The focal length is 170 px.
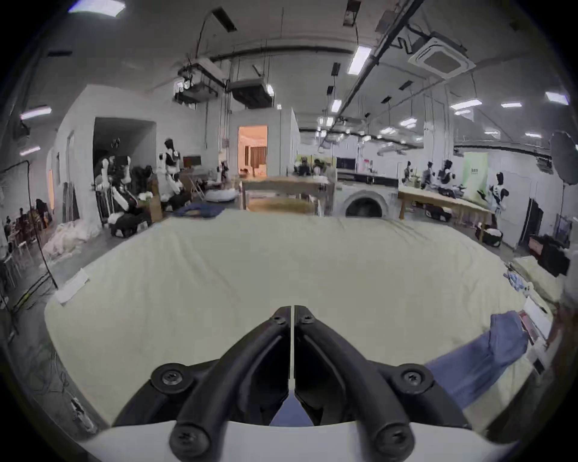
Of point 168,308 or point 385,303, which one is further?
point 385,303

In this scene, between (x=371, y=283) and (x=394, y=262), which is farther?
(x=394, y=262)

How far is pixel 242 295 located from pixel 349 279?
10.95 inches

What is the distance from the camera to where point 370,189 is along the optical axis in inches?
51.35

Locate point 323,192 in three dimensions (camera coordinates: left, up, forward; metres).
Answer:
(-0.326, 0.378, 1.602)

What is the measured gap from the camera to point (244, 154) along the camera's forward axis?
616.8 cm

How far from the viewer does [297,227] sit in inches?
31.67

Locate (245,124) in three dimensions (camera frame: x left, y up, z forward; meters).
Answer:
(1.626, 3.982, 5.461)

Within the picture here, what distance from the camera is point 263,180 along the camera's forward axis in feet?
4.884

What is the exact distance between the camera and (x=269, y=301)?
35.0cm

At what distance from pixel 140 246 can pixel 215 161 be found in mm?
5709

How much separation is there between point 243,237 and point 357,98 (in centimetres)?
939.9

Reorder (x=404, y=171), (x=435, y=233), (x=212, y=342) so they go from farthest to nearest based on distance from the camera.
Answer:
(x=404, y=171)
(x=435, y=233)
(x=212, y=342)

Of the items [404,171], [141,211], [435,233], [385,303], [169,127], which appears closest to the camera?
[385,303]

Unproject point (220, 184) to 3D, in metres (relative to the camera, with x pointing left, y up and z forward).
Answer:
(1.518, 1.048, 3.510)

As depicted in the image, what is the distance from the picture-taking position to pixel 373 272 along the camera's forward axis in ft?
1.512

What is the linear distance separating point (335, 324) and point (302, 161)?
106.48 inches

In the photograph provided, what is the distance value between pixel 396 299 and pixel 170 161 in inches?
154.66

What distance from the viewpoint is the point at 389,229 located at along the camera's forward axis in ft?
2.663

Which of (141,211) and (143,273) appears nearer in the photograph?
(143,273)

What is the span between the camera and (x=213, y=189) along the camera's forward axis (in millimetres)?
3600

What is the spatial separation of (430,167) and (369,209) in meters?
4.748

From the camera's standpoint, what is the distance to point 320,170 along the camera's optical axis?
9.012 ft
